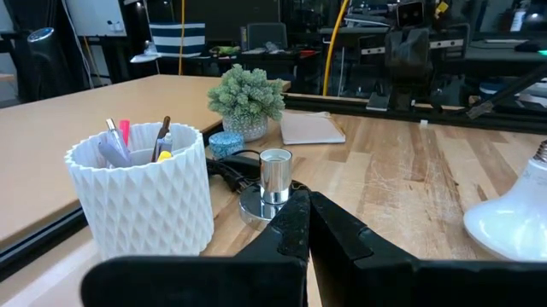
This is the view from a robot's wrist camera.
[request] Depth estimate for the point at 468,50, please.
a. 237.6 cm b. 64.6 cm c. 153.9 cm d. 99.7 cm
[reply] d
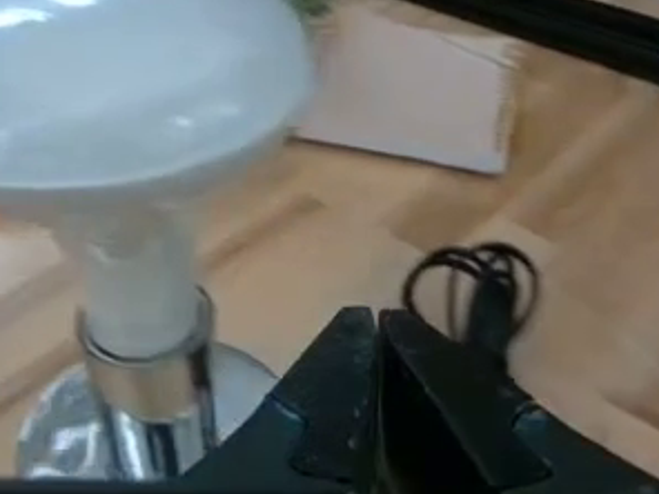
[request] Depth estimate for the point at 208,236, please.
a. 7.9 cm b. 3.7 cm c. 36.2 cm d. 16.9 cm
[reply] c
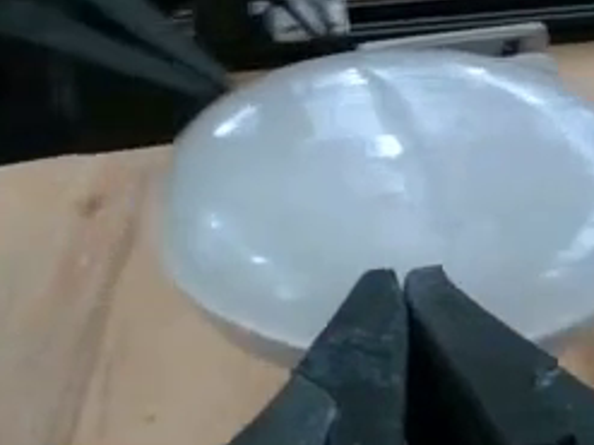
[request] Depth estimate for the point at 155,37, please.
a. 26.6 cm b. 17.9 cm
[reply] b
